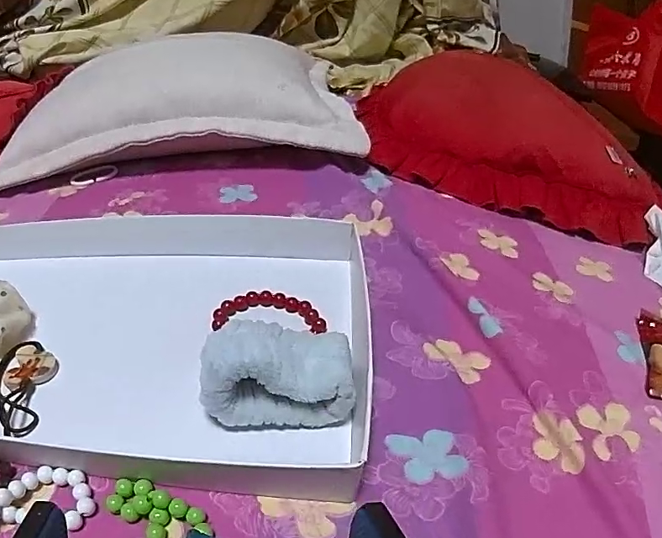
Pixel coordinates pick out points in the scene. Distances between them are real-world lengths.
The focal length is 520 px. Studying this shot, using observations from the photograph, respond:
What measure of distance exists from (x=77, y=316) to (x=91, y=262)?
0.069m

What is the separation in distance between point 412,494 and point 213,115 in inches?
15.89

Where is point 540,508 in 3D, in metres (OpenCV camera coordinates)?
(0.114, 0.113, 0.231)

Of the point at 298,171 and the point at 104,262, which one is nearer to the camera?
the point at 104,262

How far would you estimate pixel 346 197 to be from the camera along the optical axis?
48.0 centimetres

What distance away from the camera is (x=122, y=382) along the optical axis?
280mm

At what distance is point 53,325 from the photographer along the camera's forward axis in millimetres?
319

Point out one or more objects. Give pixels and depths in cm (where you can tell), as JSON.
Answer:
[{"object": "red bead bracelet", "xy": [270, 300]}, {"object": "flower charm", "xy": [20, 385], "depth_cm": 26.2}, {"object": "pale blue scrunchie", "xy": [280, 371], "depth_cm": 24.8}, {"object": "white tray", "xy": [352, 481], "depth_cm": 21.7}]

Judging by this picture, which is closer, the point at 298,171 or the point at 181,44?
the point at 298,171

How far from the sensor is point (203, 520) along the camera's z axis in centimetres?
21.1

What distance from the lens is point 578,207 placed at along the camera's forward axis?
46.7 cm

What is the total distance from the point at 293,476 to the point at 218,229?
0.715ft

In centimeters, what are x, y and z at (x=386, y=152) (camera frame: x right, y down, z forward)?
(6.2, -12.3, 53.9)

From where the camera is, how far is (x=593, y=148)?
0.481 meters

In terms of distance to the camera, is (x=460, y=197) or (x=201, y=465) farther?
(x=460, y=197)

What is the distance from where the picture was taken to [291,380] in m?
0.248

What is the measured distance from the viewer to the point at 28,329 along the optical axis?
315mm

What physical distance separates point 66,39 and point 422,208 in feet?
2.554
